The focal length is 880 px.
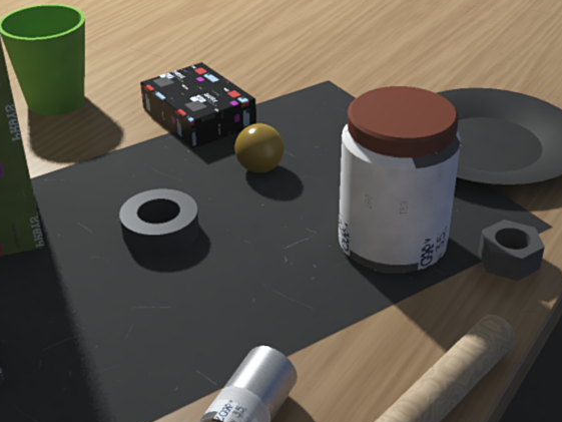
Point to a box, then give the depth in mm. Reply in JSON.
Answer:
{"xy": [198, 104], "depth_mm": 762}

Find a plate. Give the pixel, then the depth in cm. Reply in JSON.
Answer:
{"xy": [513, 136], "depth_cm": 76.0}

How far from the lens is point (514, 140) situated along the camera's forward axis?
75.5 centimetres

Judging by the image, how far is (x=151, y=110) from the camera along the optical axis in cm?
79.9

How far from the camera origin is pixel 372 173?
57.2cm

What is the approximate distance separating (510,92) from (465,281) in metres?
0.255

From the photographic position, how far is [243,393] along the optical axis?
1.604ft

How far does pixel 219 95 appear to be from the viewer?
2.541 ft

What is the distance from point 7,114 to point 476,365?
0.338 meters

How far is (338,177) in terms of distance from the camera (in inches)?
28.31

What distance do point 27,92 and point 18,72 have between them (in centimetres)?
2.1

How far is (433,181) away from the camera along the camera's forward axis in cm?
57.3

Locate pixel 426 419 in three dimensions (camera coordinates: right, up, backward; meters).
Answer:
(0.080, -0.115, -0.489)

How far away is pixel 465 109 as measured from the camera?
79.0cm

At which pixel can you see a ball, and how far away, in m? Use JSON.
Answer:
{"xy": [259, 148], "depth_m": 0.699}

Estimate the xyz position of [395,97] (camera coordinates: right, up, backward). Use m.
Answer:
(0.077, 0.076, -0.597)

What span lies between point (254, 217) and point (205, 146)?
0.111 meters
